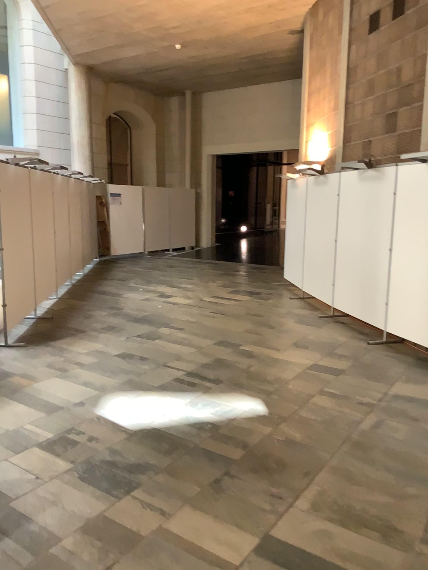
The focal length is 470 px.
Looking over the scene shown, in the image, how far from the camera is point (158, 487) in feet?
8.56

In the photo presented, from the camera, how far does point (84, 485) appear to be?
2619mm

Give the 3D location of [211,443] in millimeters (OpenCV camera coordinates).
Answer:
(-9, 1081, 3117)

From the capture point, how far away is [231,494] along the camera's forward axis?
256cm

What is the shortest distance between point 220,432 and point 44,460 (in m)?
1.14

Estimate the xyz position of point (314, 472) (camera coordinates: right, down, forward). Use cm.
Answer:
(59, 113, 278)

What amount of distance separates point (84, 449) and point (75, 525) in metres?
0.72

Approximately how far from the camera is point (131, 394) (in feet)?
12.6

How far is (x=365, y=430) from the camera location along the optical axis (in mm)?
3301

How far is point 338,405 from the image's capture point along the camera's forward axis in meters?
3.67

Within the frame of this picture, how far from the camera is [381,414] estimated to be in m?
3.54

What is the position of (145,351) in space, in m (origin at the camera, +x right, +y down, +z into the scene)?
(-0.69, 0.74, 4.82)

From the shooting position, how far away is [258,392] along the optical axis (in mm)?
3922

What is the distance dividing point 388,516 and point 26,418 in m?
2.45

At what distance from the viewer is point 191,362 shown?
15.0ft

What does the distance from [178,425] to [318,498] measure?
1163mm
